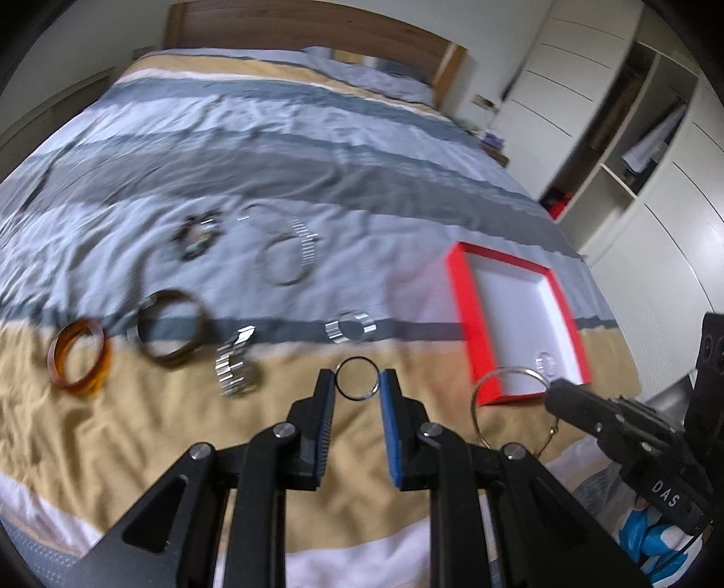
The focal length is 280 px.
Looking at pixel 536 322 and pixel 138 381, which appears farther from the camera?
pixel 536 322

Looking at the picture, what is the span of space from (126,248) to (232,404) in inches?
8.43

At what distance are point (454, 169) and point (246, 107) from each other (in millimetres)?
580

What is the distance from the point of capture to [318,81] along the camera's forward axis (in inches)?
37.24

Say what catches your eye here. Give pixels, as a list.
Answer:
- silver necklace (299,233)
- twisted silver bracelet (335,333)
- dark brown bangle (199,330)
- amber bangle (61,362)
- wardrobe (634,158)
- small dark ring (344,389)

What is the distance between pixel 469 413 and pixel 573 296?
0.394 metres

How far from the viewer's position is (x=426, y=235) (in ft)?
1.284

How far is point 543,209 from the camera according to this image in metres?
0.695

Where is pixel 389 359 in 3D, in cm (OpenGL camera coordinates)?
(2.9, -5.0, -25.3)

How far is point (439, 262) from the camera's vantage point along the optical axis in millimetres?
365

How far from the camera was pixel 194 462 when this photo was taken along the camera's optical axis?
0.201 ft

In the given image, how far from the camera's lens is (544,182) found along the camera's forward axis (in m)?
1.285

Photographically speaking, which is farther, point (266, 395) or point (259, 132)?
point (259, 132)

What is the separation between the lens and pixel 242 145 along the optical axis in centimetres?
40.9

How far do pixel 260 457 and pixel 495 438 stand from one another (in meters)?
0.256

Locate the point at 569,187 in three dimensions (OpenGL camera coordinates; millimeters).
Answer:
(1358, 758, -1281)

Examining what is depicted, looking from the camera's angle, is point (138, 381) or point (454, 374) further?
point (454, 374)

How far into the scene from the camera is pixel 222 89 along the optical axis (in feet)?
2.110
